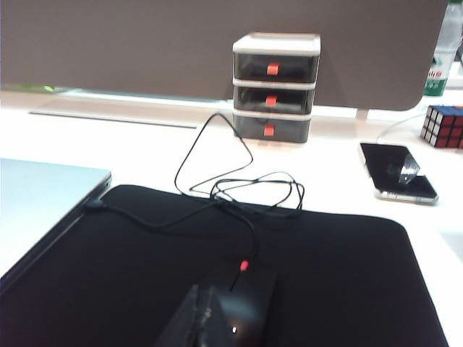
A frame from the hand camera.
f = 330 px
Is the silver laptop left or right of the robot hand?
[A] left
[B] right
[A]
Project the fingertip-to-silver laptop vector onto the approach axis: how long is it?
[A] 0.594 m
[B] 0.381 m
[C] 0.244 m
[C]
